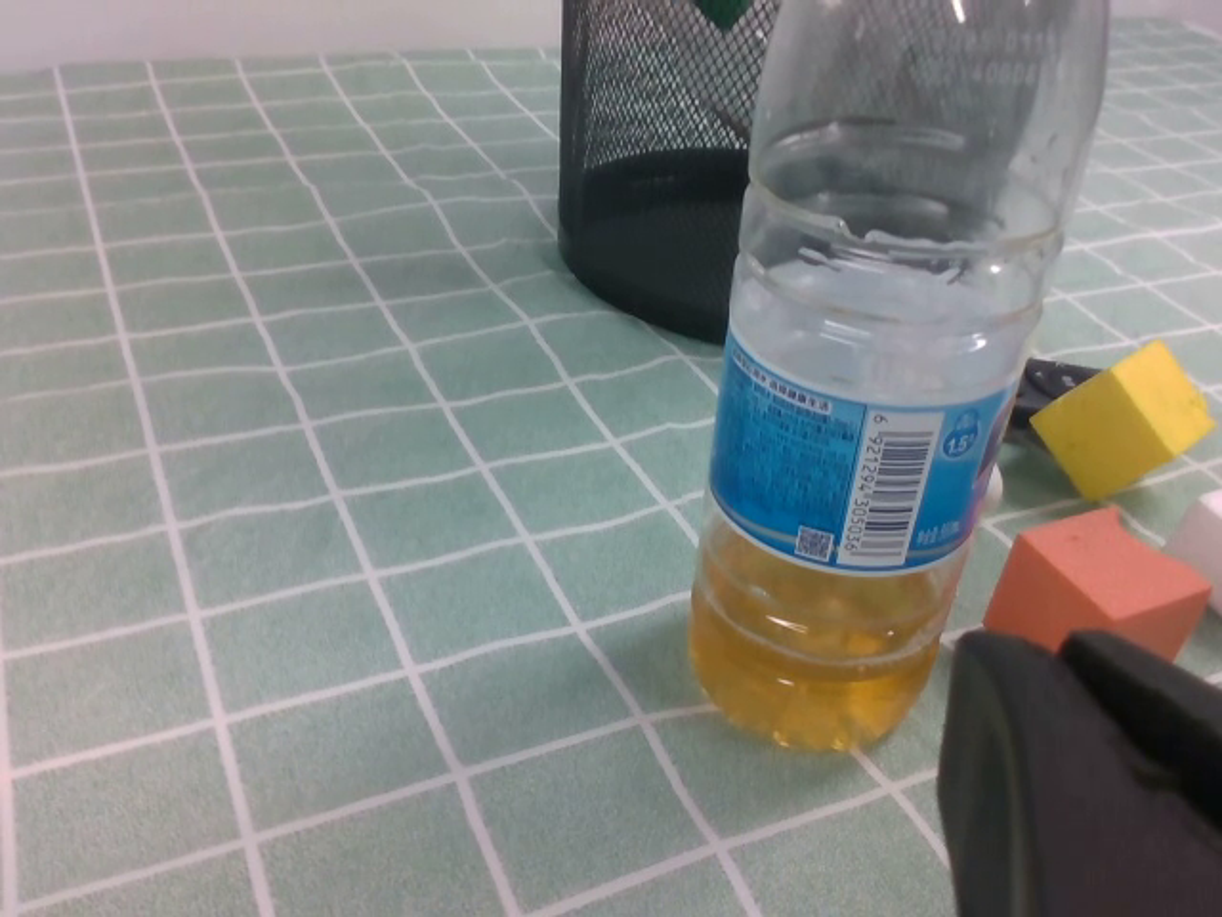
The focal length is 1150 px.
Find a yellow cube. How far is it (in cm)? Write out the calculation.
Location: (1131, 419)
Endpoints: (1096, 375), (1153, 468)
Size in the image = √((1153 - 1096)² + (468 - 375)²) = 109 px
Real size ≈ 3.4 cm
Depth = focal length · real size / size in the image = 1150 · 3.4 / 109 = 35.9 cm
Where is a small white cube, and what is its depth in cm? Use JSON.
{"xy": [1194, 543], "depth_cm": 34.6}
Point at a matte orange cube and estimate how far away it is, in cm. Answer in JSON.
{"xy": [1079, 574], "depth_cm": 29.5}
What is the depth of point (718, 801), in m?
0.273
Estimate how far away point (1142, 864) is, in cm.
7.6
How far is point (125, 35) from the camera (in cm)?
67.3
